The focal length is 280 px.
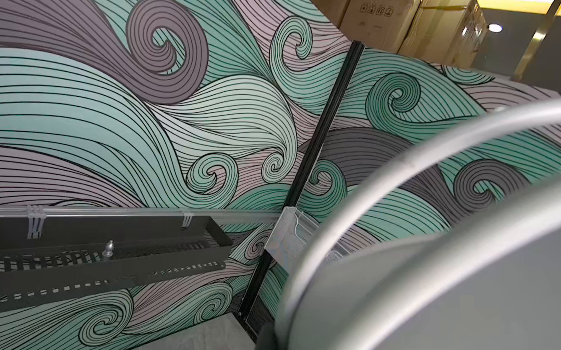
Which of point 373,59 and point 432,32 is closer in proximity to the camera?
point 373,59

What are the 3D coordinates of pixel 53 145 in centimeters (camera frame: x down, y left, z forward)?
(-4.6, 37.6, 46.7)

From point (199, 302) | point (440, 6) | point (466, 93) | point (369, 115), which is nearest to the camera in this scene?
point (466, 93)

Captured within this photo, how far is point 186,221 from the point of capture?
2.214ft

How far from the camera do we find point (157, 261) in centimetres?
50.9

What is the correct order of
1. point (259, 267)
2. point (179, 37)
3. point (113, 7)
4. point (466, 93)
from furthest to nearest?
point (259, 267) > point (466, 93) > point (179, 37) > point (113, 7)

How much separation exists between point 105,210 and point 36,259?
0.411 feet

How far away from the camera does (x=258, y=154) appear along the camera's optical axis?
0.79 meters

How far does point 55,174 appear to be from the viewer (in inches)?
19.16

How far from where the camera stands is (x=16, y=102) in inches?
16.33

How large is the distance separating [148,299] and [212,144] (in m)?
0.43

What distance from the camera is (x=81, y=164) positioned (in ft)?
1.66

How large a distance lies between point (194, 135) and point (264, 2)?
1.017ft

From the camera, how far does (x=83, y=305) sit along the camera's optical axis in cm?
63.2

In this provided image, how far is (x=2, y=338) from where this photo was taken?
0.54 m

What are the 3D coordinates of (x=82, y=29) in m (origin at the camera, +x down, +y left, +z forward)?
(-0.207, 0.301, 0.430)

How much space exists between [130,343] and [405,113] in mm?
946

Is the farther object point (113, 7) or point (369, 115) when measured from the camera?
point (369, 115)

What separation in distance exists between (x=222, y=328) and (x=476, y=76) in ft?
3.25

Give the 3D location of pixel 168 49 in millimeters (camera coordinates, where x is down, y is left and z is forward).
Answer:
(-217, 207, 523)

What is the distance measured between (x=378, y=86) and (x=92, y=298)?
2.924ft

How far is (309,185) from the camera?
94.9cm

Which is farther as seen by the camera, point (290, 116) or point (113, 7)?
point (290, 116)
